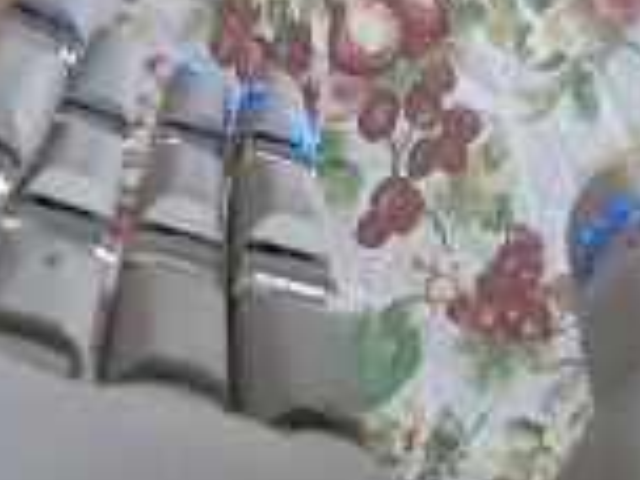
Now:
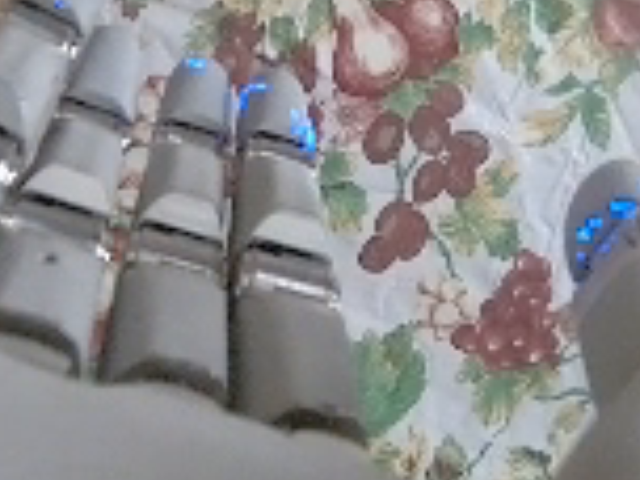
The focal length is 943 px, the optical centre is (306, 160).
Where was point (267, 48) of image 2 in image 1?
[264, 28]
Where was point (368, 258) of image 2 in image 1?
[364, 234]
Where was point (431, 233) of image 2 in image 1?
[426, 208]
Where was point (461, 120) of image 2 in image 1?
[453, 96]
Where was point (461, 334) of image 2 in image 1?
[456, 307]
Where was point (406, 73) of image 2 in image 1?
[399, 52]
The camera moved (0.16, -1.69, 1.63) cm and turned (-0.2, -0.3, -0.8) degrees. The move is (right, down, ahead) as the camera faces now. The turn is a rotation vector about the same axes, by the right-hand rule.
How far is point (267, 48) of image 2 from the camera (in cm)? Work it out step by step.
Match in image 1: (264, 28)
Lens distortion: small, but non-square pixels can throw off triangulation
Estimated depth ~ 61.9 cm
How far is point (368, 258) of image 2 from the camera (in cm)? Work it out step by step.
Match in image 1: (364, 234)
Lens distortion: small, but non-square pixels can throw off triangulation
Estimated depth ~ 66.4 cm
